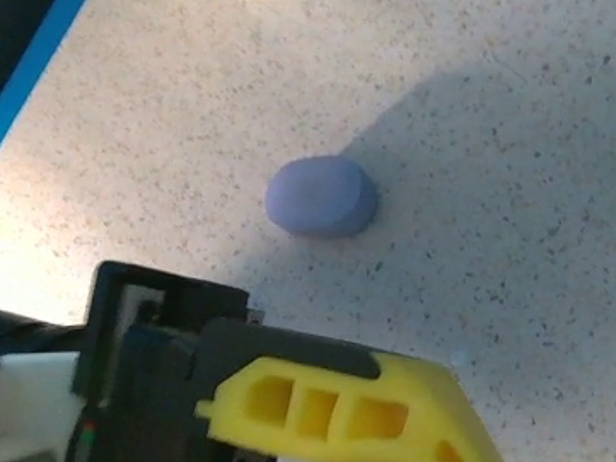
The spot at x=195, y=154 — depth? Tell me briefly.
The camera is 44.6 centimeters from the spot at x=195, y=154.
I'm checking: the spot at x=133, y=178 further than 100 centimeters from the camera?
No
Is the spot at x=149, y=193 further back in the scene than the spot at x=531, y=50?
Yes
